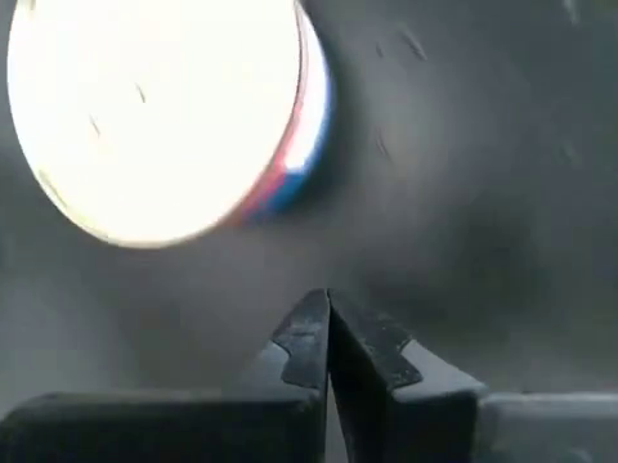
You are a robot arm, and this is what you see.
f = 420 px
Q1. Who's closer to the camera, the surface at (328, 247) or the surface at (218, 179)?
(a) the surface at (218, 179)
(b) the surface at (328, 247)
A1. (a)

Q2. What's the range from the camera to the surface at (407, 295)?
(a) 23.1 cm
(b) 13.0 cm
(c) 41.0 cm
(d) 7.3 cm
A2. (b)

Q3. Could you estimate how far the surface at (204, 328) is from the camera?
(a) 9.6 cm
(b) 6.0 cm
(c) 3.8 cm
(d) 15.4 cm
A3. (d)

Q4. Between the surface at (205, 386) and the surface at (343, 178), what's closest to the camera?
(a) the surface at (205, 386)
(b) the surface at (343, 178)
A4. (b)

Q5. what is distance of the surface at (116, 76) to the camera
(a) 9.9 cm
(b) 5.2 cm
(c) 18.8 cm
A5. (a)

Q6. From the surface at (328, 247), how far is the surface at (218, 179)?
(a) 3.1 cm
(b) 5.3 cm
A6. (b)

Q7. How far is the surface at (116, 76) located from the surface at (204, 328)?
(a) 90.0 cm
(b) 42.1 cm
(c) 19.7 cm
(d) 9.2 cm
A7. (d)

